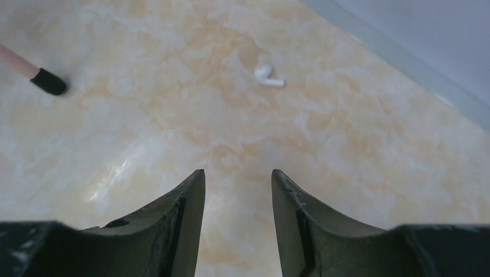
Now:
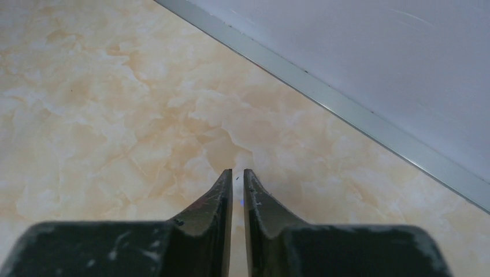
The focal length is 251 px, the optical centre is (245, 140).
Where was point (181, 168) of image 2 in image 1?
[219, 63]
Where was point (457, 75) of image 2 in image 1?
out of view
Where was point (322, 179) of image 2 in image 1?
[321, 73]
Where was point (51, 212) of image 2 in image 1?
[131, 91]
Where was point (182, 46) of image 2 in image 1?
out of view
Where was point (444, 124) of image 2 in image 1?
[421, 32]
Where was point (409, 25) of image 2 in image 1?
out of view
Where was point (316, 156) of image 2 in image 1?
[319, 56]
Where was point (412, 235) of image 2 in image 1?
on the gripper
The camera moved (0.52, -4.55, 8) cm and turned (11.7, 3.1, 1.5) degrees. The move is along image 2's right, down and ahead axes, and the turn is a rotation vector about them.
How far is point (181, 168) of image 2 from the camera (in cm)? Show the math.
In image 1: (219, 63)
Lens distortion: small
Corrected for the turn = (219, 63) rotated by (-11.7, -3.1, -1.5) degrees = (205, 117)
Disparity in y = 117 - 168 = -51 px
Pixels from centre = 117 - 140 = -23 px
Depth = (focal length * move down - pixels from centre * move ahead) / disparity = (251 * (-4.55) - (-23) * 8) / (-51) = (-1142.05 - (-184)) / (-51) = -958.05 / (-51) = 18.8 cm
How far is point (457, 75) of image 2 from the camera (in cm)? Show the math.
In image 1: out of view, so can't triangulate
Depth by eye ~ 15.4 cm
